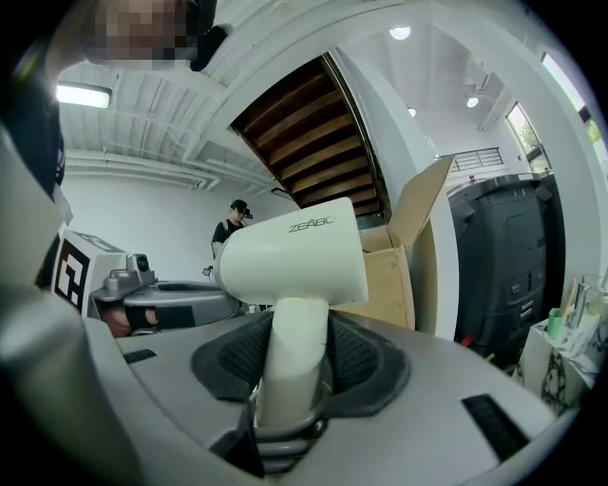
- the cream hair dryer at (295, 261) depth from viewpoint: 8.2 cm
- the open cardboard box at (389, 276) observed depth: 34.1 cm
- the spot at pixel (231, 269) observed depth: 10.3 cm
- distance camera to the spot at pixel (314, 165): 183.6 cm
- the spot at pixel (307, 248) z distance from camera: 8.1 cm
- depth reading for the spot at pixel (296, 271): 8.2 cm
